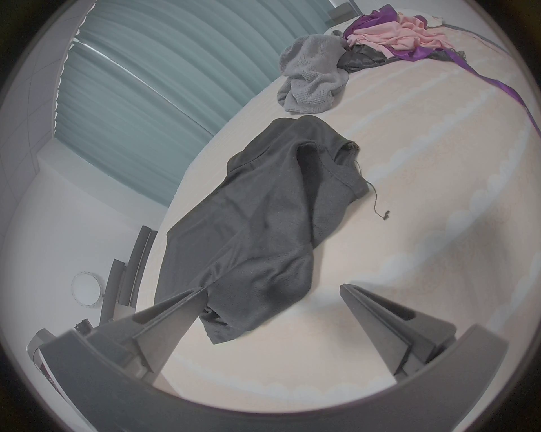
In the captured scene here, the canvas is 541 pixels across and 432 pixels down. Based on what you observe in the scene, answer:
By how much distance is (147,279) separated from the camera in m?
0.58

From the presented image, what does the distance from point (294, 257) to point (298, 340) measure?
0.07 metres

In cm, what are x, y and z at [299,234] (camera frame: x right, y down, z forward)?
(2.6, 1.6, 12.6)

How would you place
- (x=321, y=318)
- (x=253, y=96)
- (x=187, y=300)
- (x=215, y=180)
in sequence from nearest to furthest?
(x=187, y=300) < (x=321, y=318) < (x=215, y=180) < (x=253, y=96)

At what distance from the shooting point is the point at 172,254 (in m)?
0.38

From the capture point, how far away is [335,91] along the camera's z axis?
20.1 cm

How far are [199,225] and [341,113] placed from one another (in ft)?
1.16

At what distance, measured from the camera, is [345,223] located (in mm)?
113

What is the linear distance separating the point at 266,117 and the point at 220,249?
418mm

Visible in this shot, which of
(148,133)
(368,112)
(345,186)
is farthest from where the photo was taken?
(148,133)

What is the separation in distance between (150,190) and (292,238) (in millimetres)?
2925

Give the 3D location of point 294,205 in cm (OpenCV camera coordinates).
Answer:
(2.3, -1.0, 13.7)

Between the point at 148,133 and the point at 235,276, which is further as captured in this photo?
the point at 148,133

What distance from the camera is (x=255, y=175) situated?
0.23 m

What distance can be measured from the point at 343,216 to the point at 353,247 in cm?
2.7

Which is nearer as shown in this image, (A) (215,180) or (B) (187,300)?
(B) (187,300)

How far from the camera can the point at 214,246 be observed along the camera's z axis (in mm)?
233

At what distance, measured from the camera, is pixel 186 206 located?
56.3cm

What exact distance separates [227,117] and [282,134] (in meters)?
1.46

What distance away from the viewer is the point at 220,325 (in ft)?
0.44

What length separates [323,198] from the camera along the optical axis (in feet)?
0.44

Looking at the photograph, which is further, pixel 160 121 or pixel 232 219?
pixel 160 121

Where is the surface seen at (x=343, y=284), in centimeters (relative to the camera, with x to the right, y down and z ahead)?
(5.0, 4.7, 8.7)
